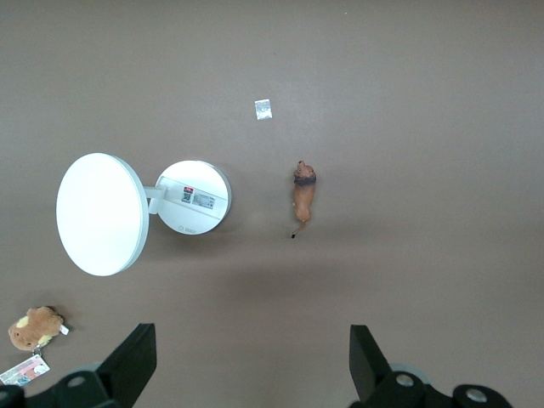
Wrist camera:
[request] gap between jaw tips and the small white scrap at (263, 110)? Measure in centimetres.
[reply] 42.3 cm
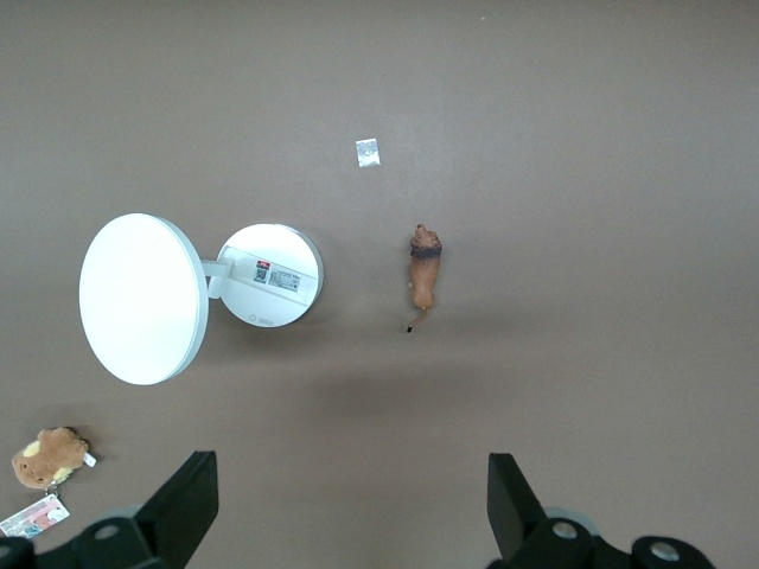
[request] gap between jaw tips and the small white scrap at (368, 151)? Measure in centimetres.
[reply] 42.5 cm
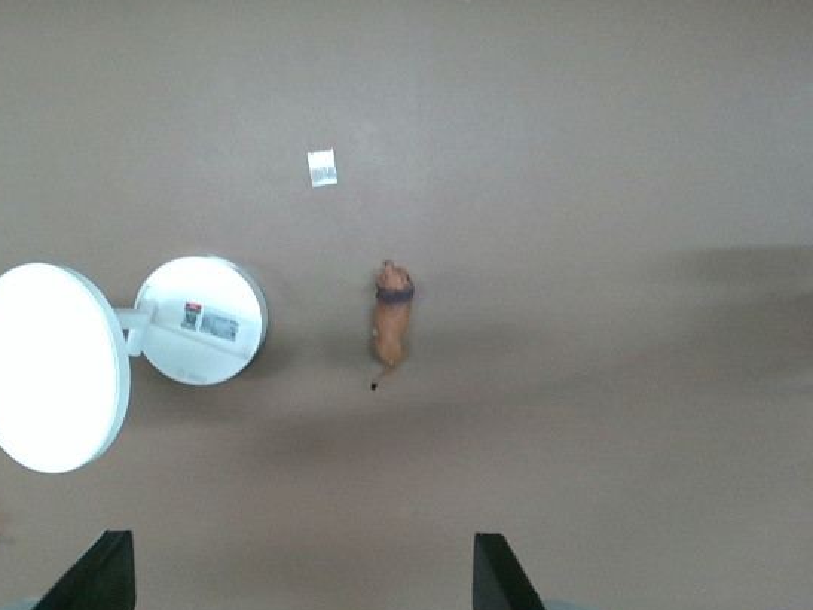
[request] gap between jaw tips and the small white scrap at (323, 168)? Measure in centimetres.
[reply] 42.0 cm
